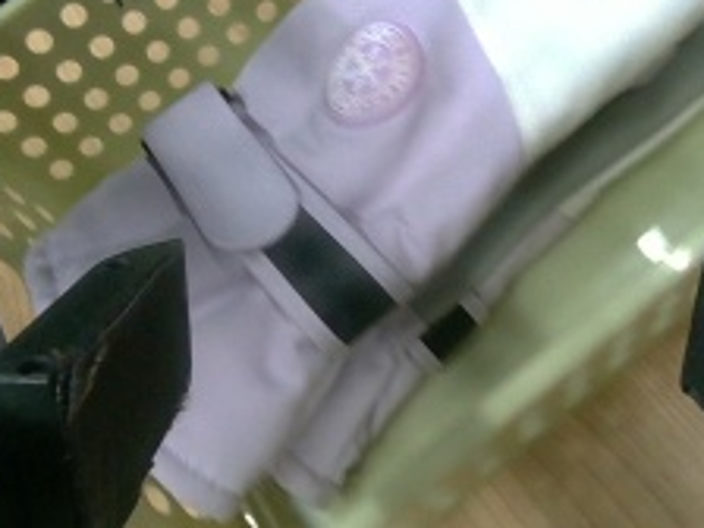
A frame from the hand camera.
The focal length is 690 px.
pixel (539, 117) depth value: 17 centimetres
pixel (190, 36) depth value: 27 centimetres
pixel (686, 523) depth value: 18 centimetres
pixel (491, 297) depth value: 21 centimetres
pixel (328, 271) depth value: 17 centimetres
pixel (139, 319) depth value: 8 centimetres
